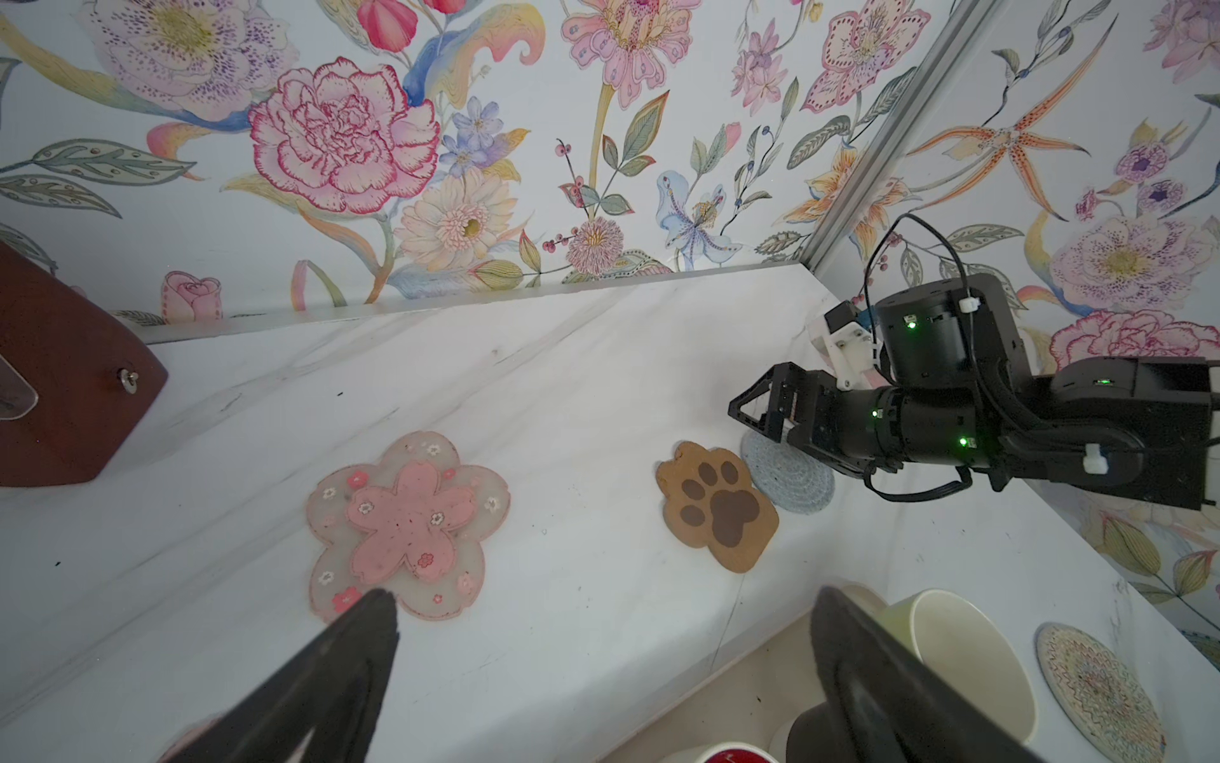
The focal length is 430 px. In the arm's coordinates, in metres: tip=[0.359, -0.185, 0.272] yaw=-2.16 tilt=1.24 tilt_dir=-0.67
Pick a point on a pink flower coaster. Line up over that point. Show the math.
Pink flower coaster: at (400, 517)
Spot straight below the gripper: (513, 746)
Error right in the picture ≈ -0.109 m
Error up in the picture ≈ 0.135 m
Picture right, in the arm's axes = (cos(yaw), sin(yaw)) = (cos(-2.16), sin(-2.16)) = (-0.556, -0.831)
Picture up, in the arm's axes = (-sin(yaw), cos(yaw)) = (0.831, -0.556)
Move = error right * picture right + error up * picture up = -0.109 * (-0.556, -0.831) + 0.135 * (0.831, -0.556) = (0.173, 0.016) m
Goal = tip + move = (0.359, -0.185) + (0.173, 0.016) = (0.532, -0.169) m
Length of the move = sqrt(0.173^2 + 0.016^2) = 0.174 m
Lined up already (within 0.02 m)? 0.174 >= 0.02, so no
